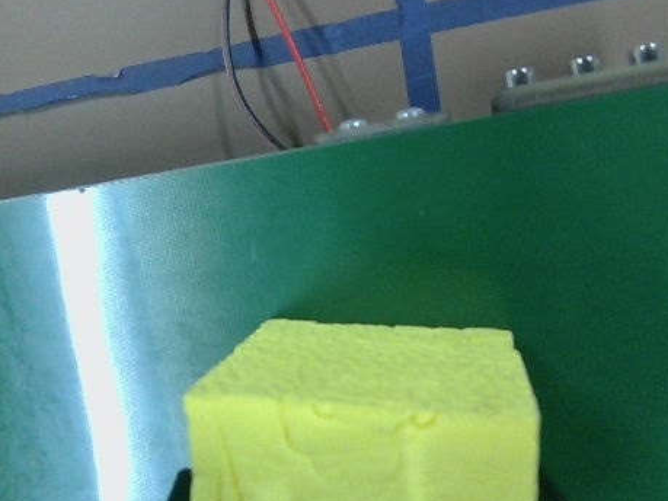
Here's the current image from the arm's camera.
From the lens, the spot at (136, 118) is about 24.3 centimetres away.
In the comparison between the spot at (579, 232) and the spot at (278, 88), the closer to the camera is the spot at (579, 232).
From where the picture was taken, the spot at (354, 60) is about 22.8 centimetres away.
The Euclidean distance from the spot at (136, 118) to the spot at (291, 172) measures 10.3 centimetres.
